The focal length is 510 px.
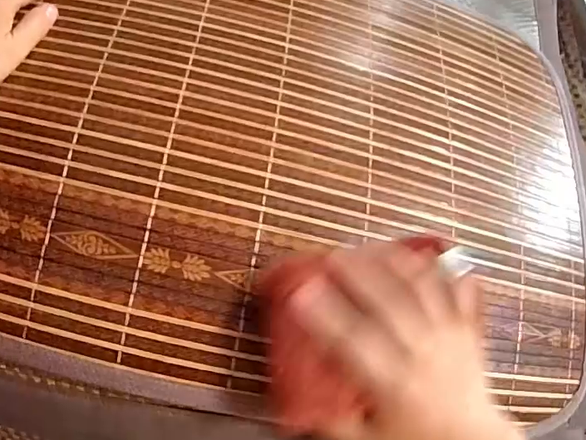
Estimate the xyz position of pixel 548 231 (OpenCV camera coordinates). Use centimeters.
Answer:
(22.2, 1.2, 40.0)

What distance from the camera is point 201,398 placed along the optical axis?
0.973ft

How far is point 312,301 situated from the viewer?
0.278 meters

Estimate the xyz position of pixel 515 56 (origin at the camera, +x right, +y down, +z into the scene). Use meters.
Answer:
(0.238, -0.163, 0.478)

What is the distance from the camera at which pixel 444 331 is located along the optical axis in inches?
11.14

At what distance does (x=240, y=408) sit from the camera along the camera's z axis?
0.302 meters

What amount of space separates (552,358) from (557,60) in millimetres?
325

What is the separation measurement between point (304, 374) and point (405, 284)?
0.250ft

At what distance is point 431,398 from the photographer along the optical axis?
27.1cm

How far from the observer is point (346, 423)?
0.273m

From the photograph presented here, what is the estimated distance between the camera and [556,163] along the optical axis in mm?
432

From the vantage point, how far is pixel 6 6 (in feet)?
0.944

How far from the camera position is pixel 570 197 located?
0.424 meters

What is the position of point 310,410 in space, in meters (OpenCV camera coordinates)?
(0.013, 0.104, 0.269)
